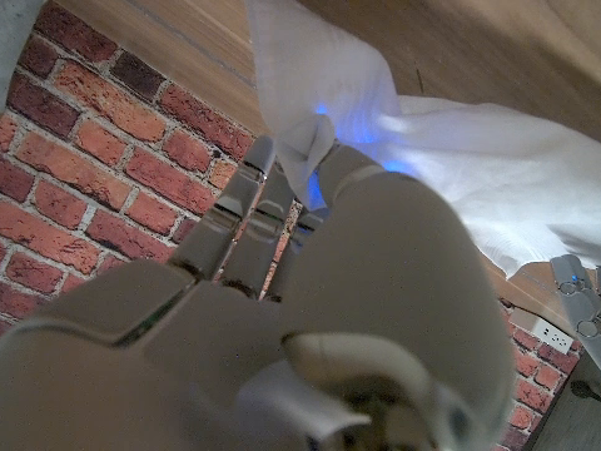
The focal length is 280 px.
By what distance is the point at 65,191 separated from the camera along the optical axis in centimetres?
53.6

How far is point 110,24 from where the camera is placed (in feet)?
1.469

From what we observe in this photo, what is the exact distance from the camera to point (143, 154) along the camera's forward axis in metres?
0.556

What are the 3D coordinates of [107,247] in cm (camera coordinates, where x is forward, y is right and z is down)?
(56.3, -38.7, 4.2)

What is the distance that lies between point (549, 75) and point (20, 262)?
30.84 inches

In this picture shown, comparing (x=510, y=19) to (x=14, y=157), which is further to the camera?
(x=14, y=157)

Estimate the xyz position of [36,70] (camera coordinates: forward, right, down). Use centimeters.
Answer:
(51.2, -46.9, -25.4)

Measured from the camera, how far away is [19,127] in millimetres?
513

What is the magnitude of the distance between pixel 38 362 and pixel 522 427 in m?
1.226

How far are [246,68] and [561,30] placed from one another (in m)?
0.277

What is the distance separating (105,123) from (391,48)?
1.875 feet

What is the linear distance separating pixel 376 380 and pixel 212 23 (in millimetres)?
311

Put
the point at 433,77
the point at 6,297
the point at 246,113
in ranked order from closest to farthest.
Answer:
the point at 433,77
the point at 246,113
the point at 6,297

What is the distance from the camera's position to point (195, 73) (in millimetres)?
437

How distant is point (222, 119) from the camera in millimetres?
582

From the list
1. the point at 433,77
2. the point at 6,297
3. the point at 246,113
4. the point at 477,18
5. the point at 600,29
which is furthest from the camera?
the point at 6,297

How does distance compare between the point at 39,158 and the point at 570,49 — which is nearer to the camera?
the point at 570,49

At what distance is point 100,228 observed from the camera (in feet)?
1.823

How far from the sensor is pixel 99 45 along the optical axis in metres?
0.529

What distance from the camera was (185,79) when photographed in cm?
49.9

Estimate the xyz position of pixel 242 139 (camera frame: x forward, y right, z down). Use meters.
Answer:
(0.593, -0.121, -0.166)

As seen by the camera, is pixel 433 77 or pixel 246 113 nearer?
pixel 433 77

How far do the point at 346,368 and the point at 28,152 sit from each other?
703 mm
